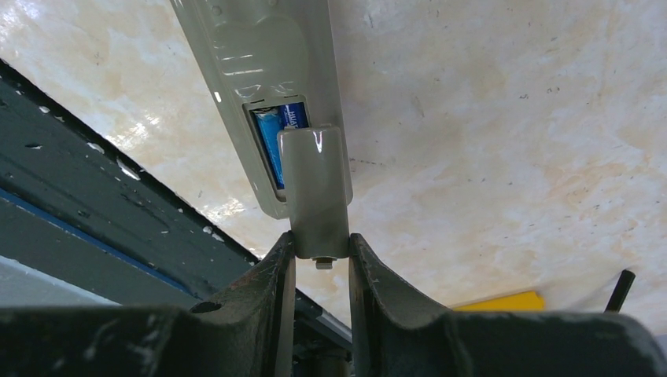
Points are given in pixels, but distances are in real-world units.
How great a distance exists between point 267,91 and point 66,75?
8.5 cm

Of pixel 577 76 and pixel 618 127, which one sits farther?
pixel 618 127

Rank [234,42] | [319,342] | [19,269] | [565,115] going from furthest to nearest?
1. [319,342]
2. [19,269]
3. [565,115]
4. [234,42]

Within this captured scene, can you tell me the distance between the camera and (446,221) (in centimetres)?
22.4

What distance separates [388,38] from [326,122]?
0.041m

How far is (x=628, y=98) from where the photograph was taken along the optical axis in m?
0.162

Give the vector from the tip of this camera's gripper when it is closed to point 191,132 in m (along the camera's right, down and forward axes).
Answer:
(-0.063, -0.048, 0.011)

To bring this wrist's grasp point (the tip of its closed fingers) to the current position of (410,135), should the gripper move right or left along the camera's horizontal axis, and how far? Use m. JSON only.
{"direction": "right", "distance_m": 0.042}

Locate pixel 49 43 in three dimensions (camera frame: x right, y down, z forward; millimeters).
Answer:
(-107, -55, 126)

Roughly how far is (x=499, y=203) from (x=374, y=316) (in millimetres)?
174

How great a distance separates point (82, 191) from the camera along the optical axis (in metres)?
0.180

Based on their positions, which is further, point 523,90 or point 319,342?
point 319,342

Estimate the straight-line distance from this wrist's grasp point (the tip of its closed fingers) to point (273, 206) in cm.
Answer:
3.3

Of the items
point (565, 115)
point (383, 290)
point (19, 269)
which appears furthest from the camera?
point (19, 269)

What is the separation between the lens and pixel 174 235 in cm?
21.2

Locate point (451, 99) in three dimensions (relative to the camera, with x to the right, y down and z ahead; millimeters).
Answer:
(54, -42, 156)

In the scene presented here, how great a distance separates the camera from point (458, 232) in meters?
0.234

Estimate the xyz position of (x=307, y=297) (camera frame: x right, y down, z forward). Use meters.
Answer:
(-0.023, 0.091, 0.291)

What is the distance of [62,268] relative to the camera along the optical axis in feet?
0.720

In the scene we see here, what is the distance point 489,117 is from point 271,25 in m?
0.112

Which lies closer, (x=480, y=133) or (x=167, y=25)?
(x=167, y=25)

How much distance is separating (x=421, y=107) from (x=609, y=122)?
3.97 inches

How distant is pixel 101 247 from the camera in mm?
209

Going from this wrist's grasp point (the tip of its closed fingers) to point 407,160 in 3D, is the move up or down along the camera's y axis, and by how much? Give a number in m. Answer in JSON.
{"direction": "up", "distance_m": 0.037}

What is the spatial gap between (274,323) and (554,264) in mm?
282

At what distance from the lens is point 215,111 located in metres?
0.152

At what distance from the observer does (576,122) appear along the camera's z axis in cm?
17.1
